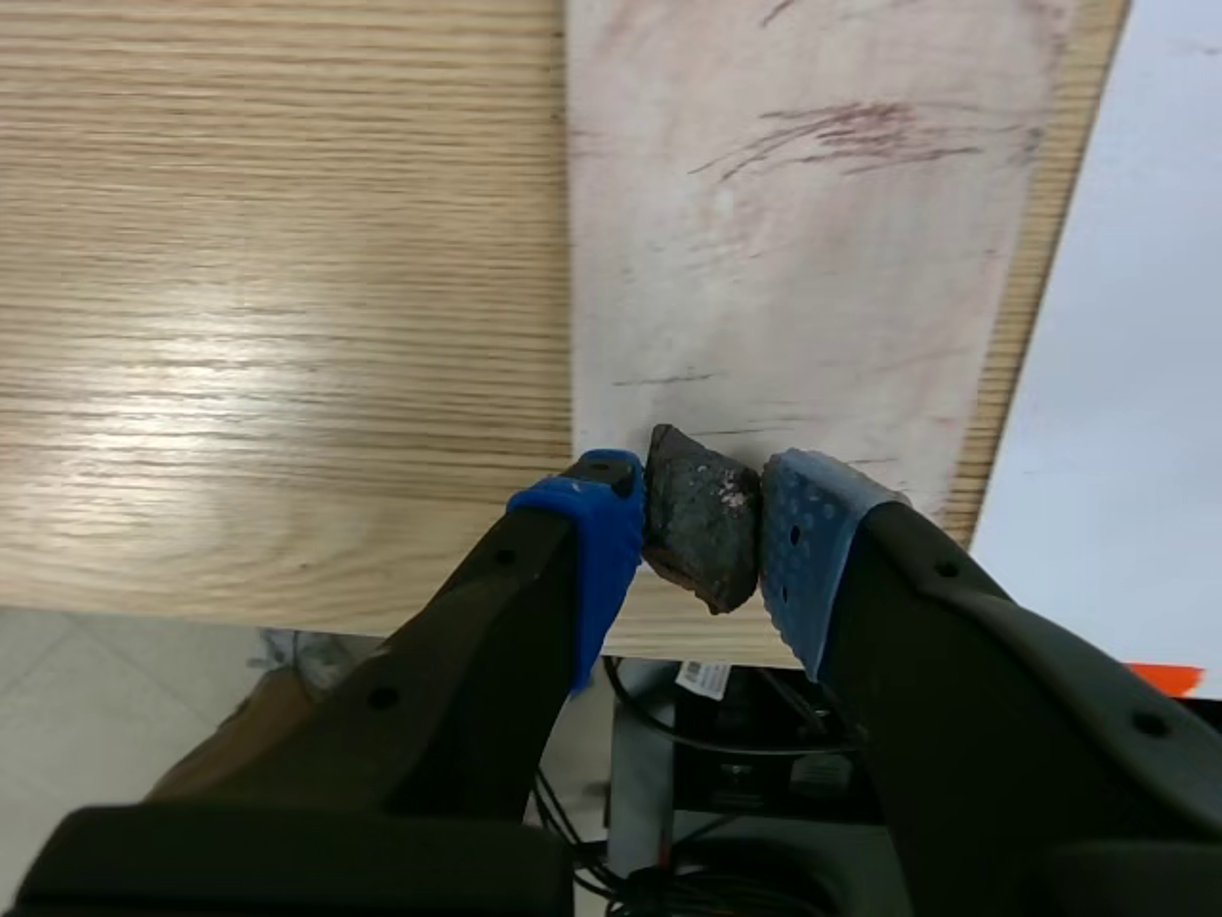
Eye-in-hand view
Based on the image, is the small dark mineral less than 8.9 mm across?
[a] Yes
[b] No
b
Keeping the camera still, which direction would the white streak plate seen at 800,287 have to move to be centred left-to-right in the image? Choose left or right.
[a] right
[b] left
b
Going by the picture alone, is the small dark mineral up or down from the white streak plate seen at 800,287? Choose one.
[a] up
[b] down
b
